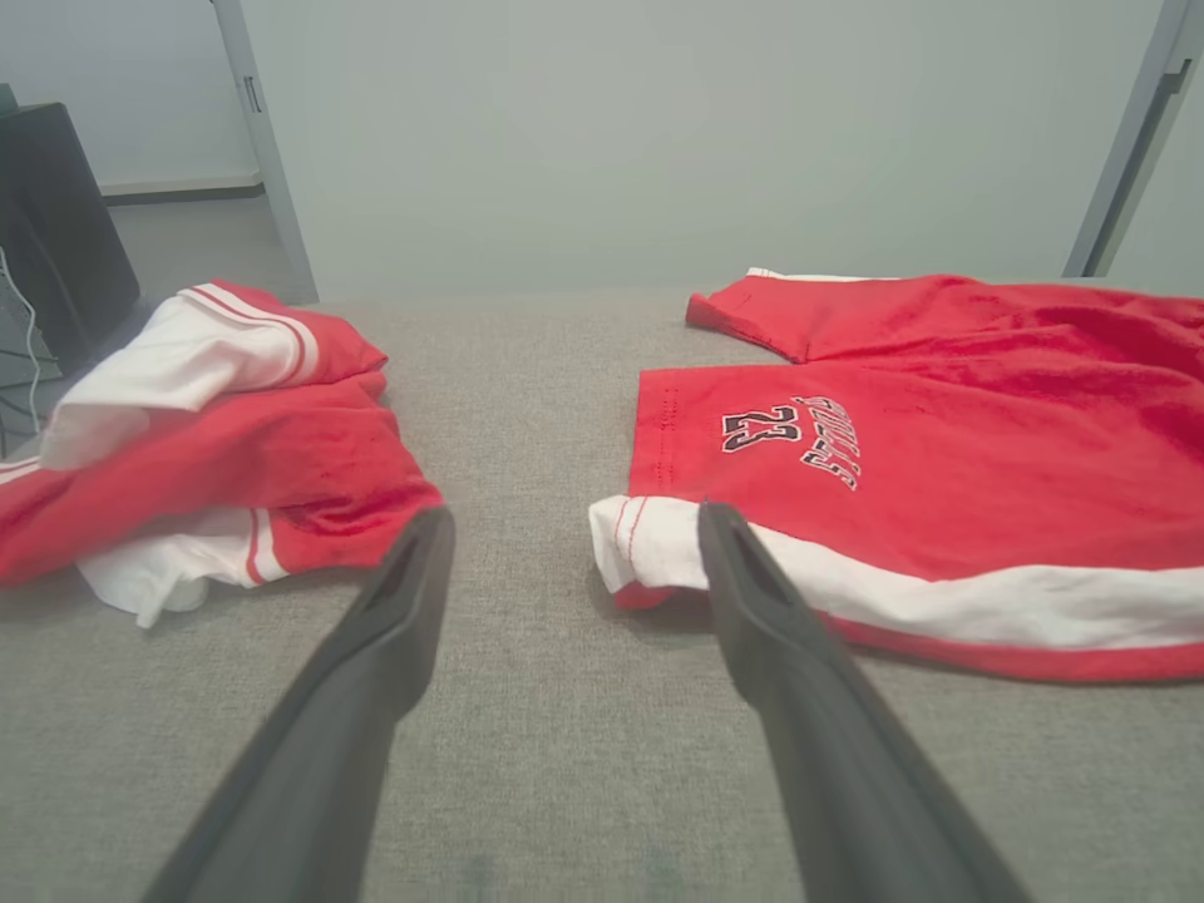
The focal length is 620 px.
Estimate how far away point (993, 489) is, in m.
0.24
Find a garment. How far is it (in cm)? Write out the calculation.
Position in the image: (221, 472)
Edges: (126, 346), (195, 606)
Apparent span = √((195 − 126)² + (606 − 346)²) = 269 px
Physical span ≈ 9.6 cm
Distance from the camera = focal length × physical span ÷ apparent span = 620 × 9.6 ÷ 269 = 22.1 cm
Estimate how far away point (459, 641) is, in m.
0.21
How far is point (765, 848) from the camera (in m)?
0.16
